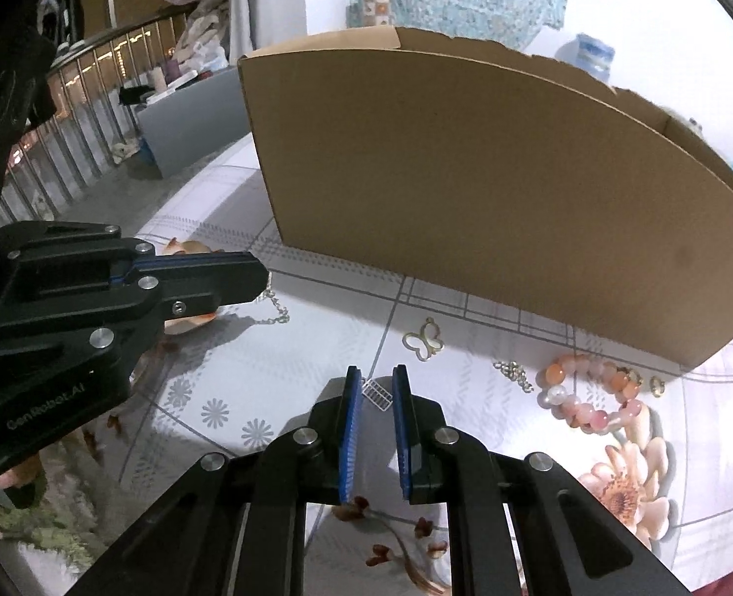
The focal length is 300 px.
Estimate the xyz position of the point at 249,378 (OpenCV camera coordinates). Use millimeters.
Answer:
(-55, 37, 132)

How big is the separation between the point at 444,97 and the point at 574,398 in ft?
0.444

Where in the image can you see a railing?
[74, 109]

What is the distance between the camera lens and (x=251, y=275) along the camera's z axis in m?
0.114

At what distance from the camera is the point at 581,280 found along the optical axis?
4.37 inches

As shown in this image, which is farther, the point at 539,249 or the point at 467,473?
the point at 539,249

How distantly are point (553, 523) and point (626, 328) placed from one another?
12.7 centimetres

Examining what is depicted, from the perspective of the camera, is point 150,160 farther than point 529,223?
Yes

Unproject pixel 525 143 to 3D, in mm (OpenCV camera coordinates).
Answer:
(51, -51, 81)

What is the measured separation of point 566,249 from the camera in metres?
0.103

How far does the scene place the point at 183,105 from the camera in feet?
3.203

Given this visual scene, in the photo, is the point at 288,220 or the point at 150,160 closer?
the point at 288,220

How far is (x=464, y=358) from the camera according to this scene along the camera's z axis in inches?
5.20

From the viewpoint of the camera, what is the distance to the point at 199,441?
0.370 feet

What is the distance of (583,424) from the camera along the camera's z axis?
0.106 m

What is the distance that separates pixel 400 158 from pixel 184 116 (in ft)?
4.779

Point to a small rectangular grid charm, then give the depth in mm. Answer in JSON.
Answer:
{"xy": [378, 394], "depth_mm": 125}

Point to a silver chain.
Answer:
(273, 309)

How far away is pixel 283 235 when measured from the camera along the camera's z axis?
0.171 meters

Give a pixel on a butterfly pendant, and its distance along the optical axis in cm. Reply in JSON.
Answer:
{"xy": [424, 345], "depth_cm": 13.7}

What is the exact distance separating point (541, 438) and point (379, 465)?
70 millimetres
